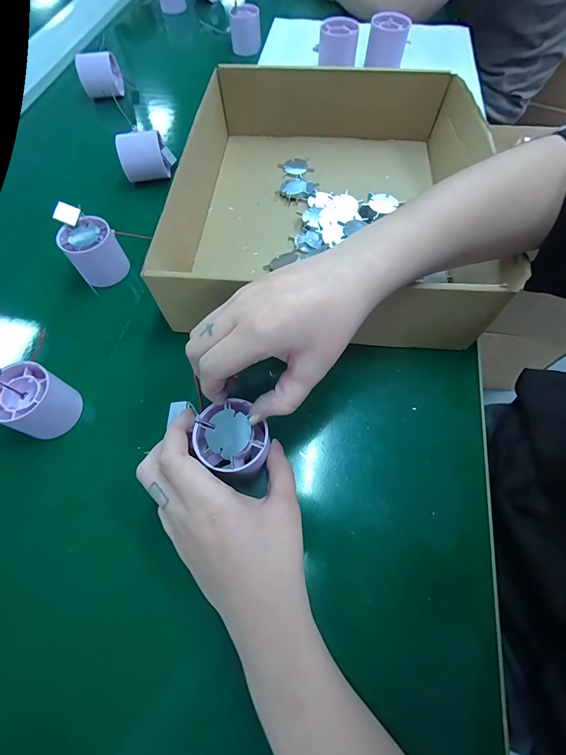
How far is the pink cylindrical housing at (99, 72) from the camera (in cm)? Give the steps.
Edge pixels: (77, 74), (122, 74)
Real span: about 7.3 cm
Apparent span = 122 - 77 = 45 px
Focal length: about 330 px
Depth = focal length * real span / apparent span = 330 * 7.3 / 45 = 53.5 cm
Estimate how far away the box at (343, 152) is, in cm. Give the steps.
Edge pixels: (141, 271), (530, 271)
Real span: about 42.4 cm
Apparent span = 530 - 141 = 389 px
Depth = focal length * real span / apparent span = 330 * 42.4 / 389 = 36.0 cm
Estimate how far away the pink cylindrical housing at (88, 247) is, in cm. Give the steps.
Edge pixels: (64, 225), (112, 286)
Real span: about 8.7 cm
Apparent span = sqrt((112 - 64)^2 + (286 - 225)^2) = 78 px
Depth = focal length * real span / apparent span = 330 * 8.7 / 78 = 36.8 cm
